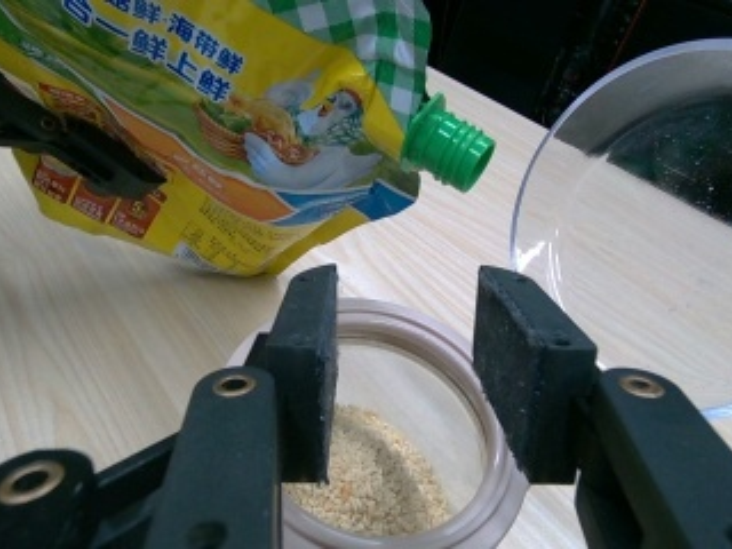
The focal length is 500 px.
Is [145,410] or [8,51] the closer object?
[8,51]

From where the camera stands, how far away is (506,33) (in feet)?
5.096

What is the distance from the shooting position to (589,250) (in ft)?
0.450

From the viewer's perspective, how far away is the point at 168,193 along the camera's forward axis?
0.713 feet

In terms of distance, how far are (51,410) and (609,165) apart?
0.225 meters

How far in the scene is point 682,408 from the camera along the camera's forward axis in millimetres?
63

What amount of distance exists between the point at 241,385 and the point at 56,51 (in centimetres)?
13.3

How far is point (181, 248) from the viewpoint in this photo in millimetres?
240

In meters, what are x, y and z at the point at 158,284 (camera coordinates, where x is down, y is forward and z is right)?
(0.006, 0.269, -0.112)

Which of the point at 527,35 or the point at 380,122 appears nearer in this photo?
the point at 380,122

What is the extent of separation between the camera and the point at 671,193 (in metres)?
0.123

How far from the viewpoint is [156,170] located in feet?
0.675

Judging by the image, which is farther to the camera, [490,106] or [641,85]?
[490,106]

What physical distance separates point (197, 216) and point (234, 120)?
86mm

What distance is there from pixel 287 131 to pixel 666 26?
1945 millimetres

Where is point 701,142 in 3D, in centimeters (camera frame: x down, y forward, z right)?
(-3.1, 11.5, 7.8)

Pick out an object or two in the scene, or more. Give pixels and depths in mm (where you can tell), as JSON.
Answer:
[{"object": "clear lid", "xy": [682, 229]}, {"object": "yellow spouted seasoning pouch", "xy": [225, 126], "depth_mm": 152}]

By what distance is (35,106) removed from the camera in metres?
0.182
